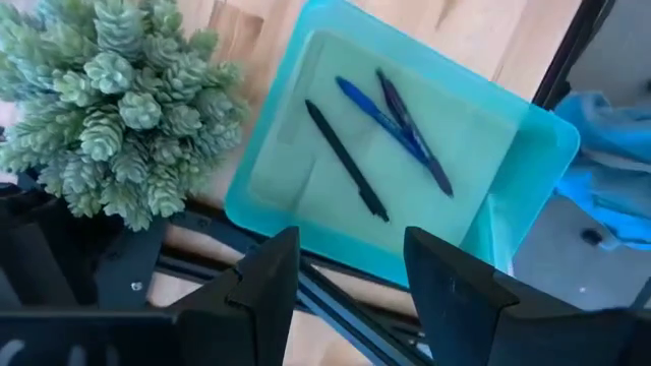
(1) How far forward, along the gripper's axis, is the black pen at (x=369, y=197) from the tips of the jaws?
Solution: Around 21.9 centimeters to go.
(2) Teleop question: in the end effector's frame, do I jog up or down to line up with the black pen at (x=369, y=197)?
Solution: Move the gripper down.
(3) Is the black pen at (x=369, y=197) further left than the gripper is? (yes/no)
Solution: no
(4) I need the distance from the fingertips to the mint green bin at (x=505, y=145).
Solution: Distance is 30.1 centimeters.
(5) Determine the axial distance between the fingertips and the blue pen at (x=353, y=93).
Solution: 22.5 centimeters.
